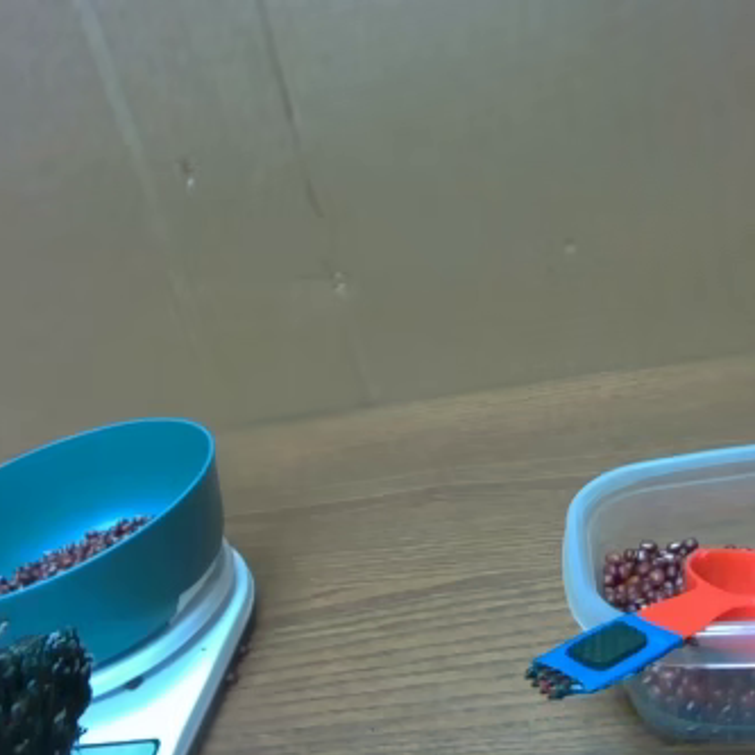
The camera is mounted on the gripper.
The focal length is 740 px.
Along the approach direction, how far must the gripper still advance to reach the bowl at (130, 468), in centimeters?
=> Something like 31.6 centimeters.
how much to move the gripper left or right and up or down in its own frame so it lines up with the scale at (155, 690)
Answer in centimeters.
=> To center the scale at (155, 690) on the tool axis, the gripper moves 14.1 centimeters to the left and 19.7 centimeters down.
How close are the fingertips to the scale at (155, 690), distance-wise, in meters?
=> roughly 0.306 meters
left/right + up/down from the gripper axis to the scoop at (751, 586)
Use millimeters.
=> The in-plane displacement from the gripper axis to the scoop at (751, 586) amounts to 115 millimeters to the right and 109 millimeters down.
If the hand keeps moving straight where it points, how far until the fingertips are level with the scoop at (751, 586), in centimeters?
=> The scoop at (751, 586): 15.7 centimeters.
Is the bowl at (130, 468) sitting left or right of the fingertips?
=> From what I can see, left.
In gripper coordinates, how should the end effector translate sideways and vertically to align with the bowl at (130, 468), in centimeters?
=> The in-plane displacement from the gripper axis to the bowl at (130, 468) amounts to 19.6 centimeters to the left and 14.9 centimeters down.
